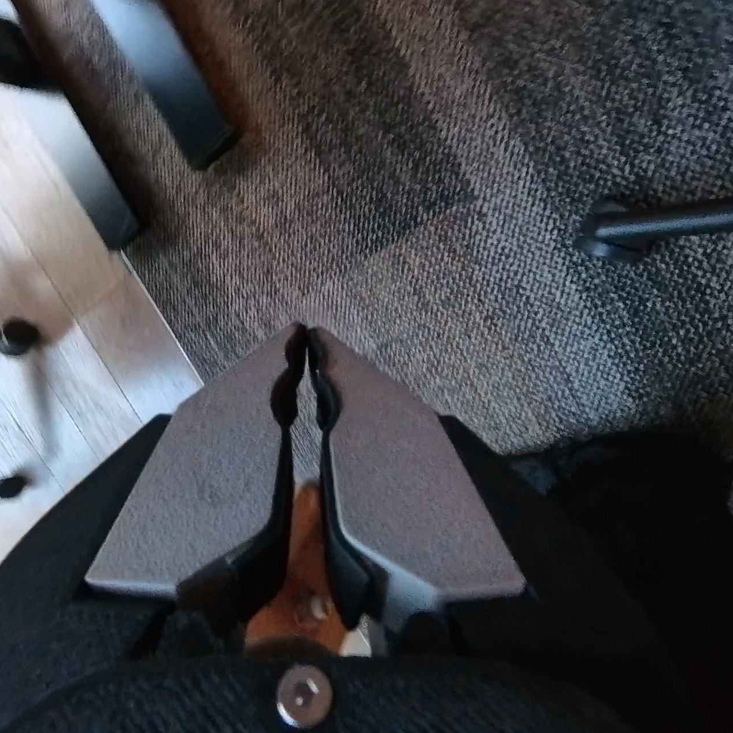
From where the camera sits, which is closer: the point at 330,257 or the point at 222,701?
the point at 222,701

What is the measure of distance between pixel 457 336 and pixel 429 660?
54.1 centimetres

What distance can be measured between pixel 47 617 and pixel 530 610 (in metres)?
0.064

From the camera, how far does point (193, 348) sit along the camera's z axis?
690mm

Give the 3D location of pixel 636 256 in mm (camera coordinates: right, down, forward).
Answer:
(261, -108, 495)

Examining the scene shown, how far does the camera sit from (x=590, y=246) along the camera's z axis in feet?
1.604

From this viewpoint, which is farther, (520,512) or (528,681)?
(520,512)

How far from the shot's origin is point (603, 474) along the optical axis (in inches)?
19.48

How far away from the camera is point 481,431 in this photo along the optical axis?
2.011ft

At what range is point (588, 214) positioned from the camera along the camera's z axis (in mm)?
500

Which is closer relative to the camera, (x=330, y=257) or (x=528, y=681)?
(x=528, y=681)

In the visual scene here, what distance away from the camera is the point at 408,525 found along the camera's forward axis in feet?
0.243

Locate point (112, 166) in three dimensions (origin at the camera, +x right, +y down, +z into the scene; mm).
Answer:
(-365, -286, 625)

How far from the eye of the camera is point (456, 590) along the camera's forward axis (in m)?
0.066

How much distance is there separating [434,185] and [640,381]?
1.023ft

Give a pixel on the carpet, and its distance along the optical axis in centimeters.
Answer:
[474,179], 52.1 centimeters

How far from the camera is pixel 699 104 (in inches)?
18.00

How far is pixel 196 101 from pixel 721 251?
579 mm
